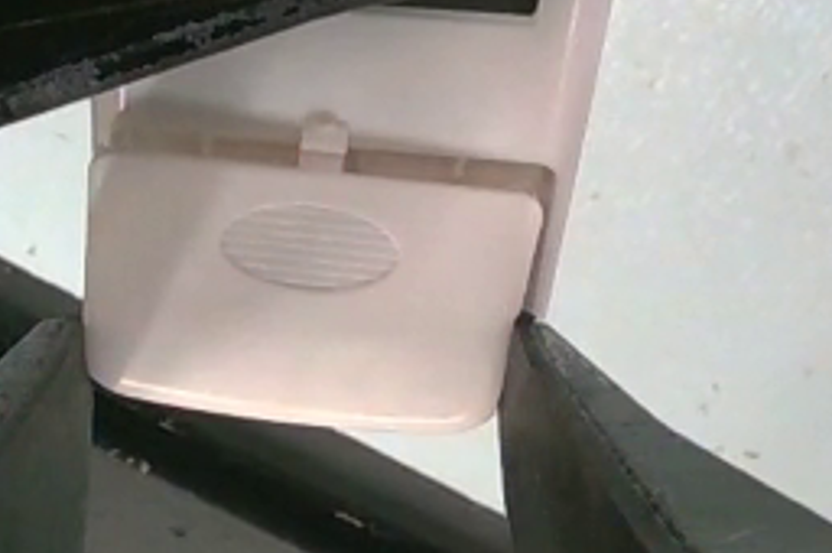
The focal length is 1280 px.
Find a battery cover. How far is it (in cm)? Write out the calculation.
Pixel: (303, 271)
Edge pixels: (88, 274), (515, 315)
Size in pixels = √((515 − 88)² + (315 − 274)²) = 429 px
Physical size ≈ 4.7 cm
Depth = focal length × physical size ÷ size in pixels = 1280 × 4.7 ÷ 429 = 14.0 cm
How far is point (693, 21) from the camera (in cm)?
30.9
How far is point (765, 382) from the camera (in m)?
0.346
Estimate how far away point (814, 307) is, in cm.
33.4
